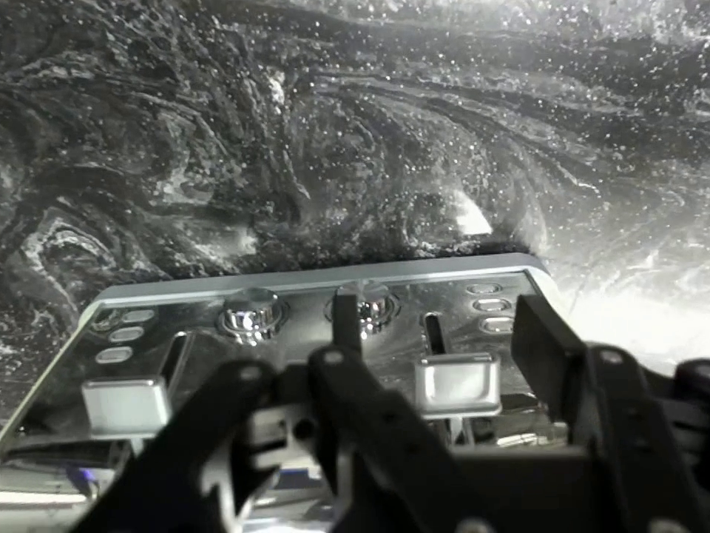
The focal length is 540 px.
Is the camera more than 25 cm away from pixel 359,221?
yes
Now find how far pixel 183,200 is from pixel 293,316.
about 9.5 cm
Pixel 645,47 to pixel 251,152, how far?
about 20.9 cm
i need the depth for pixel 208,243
about 31.6 cm
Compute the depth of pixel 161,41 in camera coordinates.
about 27.0 cm
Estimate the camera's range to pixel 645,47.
about 28.1 cm
